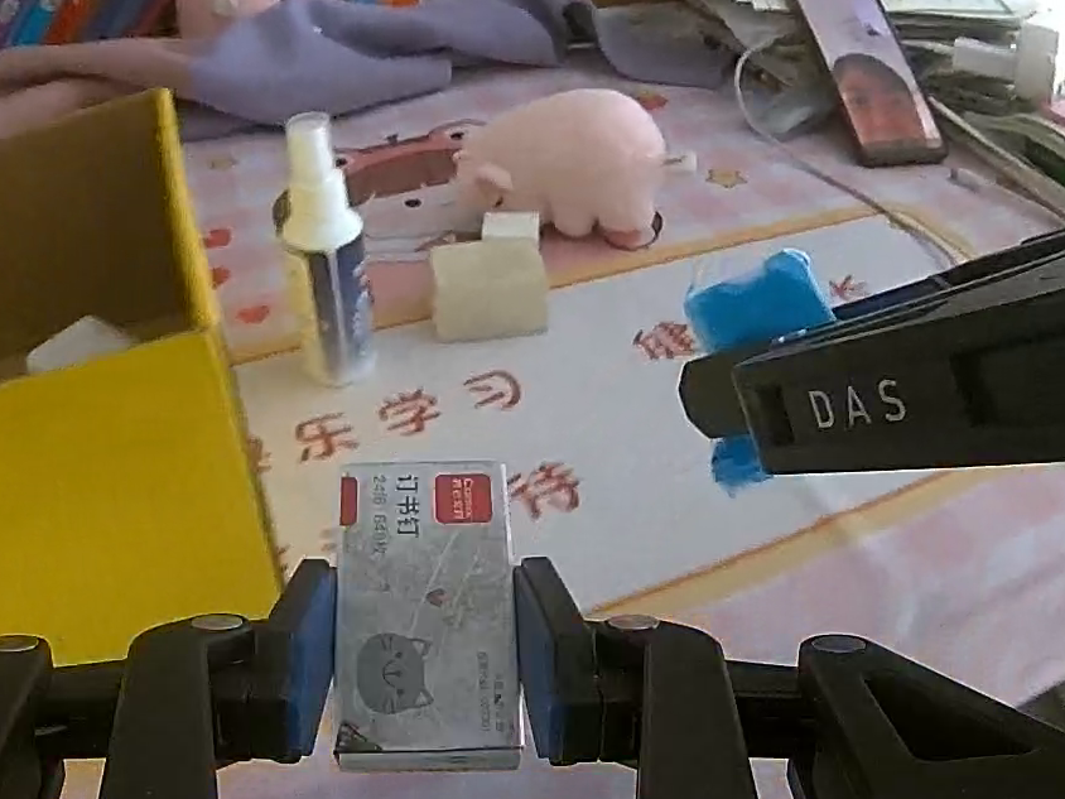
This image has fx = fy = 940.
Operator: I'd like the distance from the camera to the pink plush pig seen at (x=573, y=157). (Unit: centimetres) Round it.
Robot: That's 47 cm.
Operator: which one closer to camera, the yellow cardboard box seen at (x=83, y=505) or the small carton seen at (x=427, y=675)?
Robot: The closer one is the small carton.
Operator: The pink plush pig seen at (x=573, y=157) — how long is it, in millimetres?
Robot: That's around 104 mm.
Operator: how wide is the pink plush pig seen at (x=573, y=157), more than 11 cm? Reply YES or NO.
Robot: NO
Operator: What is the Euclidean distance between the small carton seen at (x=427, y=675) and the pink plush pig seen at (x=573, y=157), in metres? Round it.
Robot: The distance is about 0.38 m.
